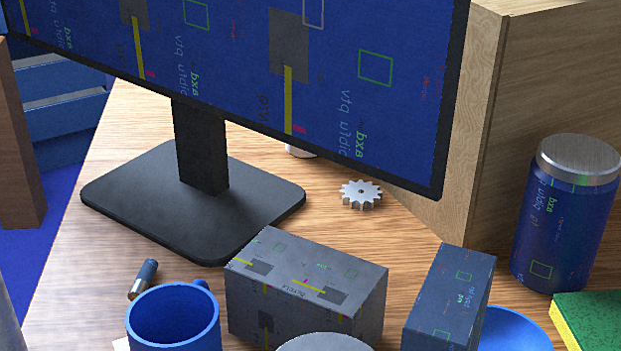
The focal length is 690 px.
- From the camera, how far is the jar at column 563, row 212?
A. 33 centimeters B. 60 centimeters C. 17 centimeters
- B
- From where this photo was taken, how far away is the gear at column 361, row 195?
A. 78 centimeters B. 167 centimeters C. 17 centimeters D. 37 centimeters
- A
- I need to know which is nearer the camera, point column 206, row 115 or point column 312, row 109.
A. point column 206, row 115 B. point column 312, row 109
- B
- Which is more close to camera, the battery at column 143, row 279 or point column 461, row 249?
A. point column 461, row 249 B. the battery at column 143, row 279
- A
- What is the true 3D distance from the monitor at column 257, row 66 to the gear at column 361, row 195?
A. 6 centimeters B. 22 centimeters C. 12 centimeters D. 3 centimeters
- B
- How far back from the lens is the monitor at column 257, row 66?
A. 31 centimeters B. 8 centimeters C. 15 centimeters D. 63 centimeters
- D
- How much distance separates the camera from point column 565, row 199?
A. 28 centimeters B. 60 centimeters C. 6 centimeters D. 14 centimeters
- B
